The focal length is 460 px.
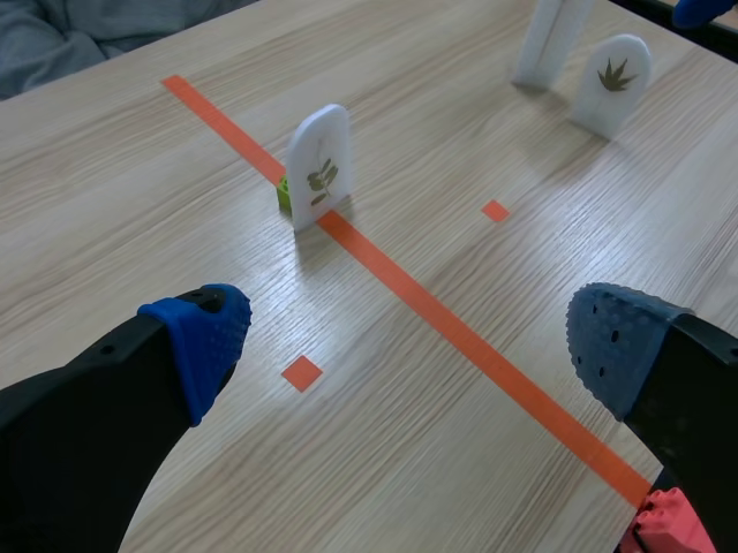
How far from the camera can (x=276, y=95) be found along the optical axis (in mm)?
442

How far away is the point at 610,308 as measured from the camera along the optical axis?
9.9 cm

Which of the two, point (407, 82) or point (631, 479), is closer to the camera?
point (631, 479)

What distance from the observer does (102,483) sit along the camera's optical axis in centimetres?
7.4

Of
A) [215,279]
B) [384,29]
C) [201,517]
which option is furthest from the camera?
[384,29]

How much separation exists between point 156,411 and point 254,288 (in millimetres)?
252

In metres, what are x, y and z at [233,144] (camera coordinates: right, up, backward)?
(-0.125, 0.127, -0.405)

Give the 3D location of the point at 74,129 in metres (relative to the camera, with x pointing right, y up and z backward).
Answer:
(-0.266, 0.140, -0.400)

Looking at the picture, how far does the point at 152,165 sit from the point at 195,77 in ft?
0.40

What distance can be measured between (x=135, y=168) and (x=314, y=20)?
276 millimetres

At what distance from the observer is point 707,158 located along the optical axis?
441 mm

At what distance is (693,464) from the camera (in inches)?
3.19

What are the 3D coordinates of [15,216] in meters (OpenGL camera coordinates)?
(-0.279, 0.055, -0.350)

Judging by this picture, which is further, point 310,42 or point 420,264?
point 310,42

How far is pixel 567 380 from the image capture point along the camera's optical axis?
314mm

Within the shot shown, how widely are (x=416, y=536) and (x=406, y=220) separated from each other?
0.23m

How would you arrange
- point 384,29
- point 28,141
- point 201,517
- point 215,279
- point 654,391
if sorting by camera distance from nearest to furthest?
point 654,391
point 201,517
point 215,279
point 28,141
point 384,29

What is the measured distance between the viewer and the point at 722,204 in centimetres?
41.1

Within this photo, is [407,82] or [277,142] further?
[407,82]

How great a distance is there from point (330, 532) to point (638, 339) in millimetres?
225

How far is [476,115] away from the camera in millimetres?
449

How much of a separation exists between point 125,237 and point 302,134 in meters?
0.17

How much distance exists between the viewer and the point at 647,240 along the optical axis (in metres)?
0.38
